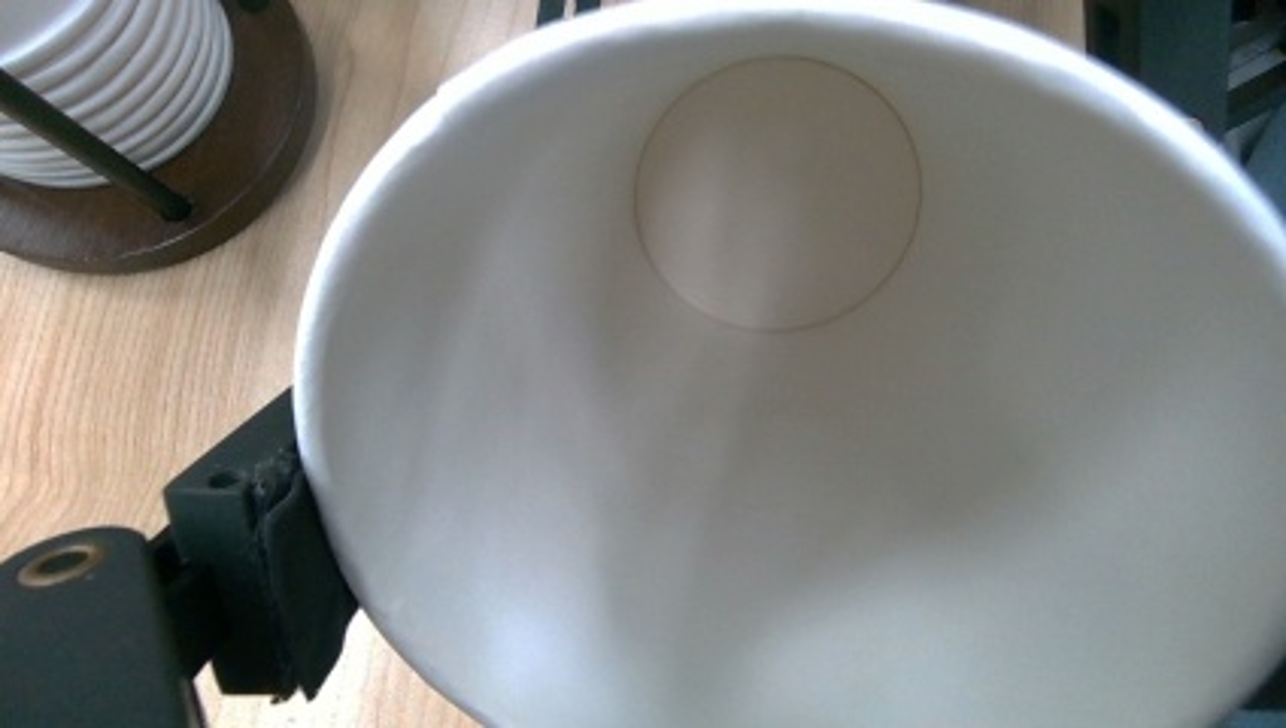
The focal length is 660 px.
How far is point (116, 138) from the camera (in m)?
0.158
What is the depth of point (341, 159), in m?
0.192
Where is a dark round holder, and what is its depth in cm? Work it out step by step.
Pixel: (86, 232)
Edge pixels: (44, 264), (307, 55)
Span in pixels = sqrt((307 - 44)^2 + (264 - 55)^2) = 336 px
Physical span: about 8.9 cm
Depth = focal length * physical span / span in pixels = 660 * 8.9 / 336 = 17.5 cm
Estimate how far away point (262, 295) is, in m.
0.183
